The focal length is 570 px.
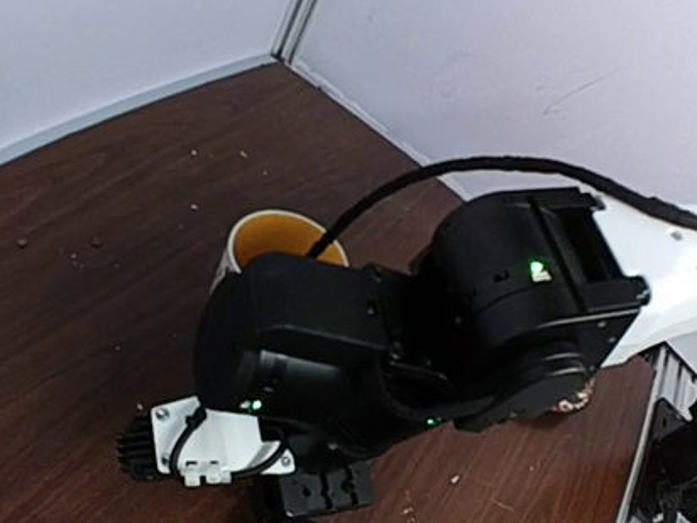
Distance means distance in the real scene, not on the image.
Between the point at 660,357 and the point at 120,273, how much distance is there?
71.8 cm

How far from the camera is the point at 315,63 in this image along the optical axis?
2.869ft

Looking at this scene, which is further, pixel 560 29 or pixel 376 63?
pixel 376 63

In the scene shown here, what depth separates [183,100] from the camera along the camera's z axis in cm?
66.8

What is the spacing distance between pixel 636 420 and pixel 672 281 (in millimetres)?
508

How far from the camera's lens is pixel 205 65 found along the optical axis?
734 mm

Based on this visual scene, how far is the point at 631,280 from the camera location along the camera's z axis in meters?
0.203

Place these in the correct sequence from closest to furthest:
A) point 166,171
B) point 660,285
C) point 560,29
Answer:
point 660,285, point 166,171, point 560,29

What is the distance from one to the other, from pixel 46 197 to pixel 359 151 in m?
0.397

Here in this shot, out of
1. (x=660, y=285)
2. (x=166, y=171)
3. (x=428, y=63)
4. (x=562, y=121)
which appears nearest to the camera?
(x=660, y=285)

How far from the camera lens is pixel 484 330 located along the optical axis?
0.202 meters

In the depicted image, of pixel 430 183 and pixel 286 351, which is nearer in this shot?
pixel 286 351

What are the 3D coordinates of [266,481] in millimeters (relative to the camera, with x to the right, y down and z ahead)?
(-46, 123, 301)

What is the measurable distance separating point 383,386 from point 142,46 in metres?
0.553

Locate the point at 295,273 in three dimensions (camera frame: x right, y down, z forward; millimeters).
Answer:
(-20, 4, 212)

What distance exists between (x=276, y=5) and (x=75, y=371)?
0.607 m

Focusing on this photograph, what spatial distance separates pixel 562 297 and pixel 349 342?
8.0cm

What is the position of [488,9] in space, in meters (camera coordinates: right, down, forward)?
(0.185, -0.336, 0.694)

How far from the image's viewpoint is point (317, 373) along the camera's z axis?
0.215 metres

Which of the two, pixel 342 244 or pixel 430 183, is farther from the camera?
pixel 430 183

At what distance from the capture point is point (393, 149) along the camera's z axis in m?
0.768

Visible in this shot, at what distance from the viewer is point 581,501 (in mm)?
505

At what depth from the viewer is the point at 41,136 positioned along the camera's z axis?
53.7 centimetres
